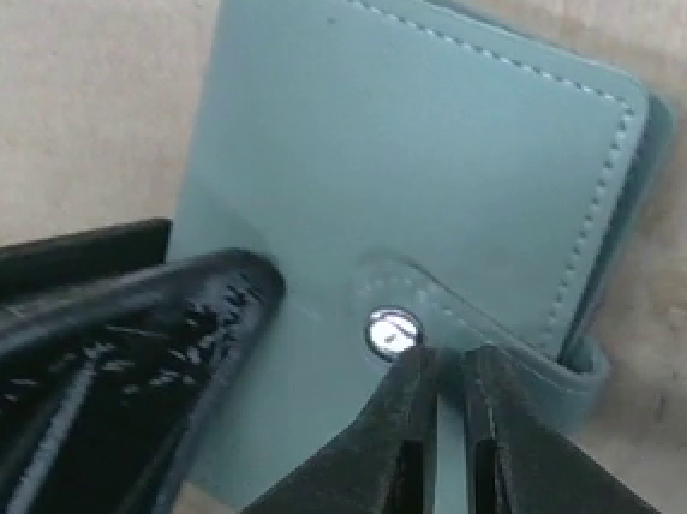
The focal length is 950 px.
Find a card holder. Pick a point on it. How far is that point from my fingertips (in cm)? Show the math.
Where the fingertips would meet: at (450, 367), depth ≈ 15.0 cm
Card holder: at (428, 164), depth ≈ 15.4 cm
Forward = object depth − fingertip depth = 15.4 − 15.0 = 0.4 cm
Right of the fingertips ≈ -0.4 cm
Down from the fingertips ≈ -3.3 cm
Straight-line distance = √(forward² + right² + down²) = √(0.4² + (-0.4)² + (-3.3)²) = 3.3 cm
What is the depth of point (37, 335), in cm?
13.8
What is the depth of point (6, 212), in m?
0.210
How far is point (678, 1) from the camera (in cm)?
13.9
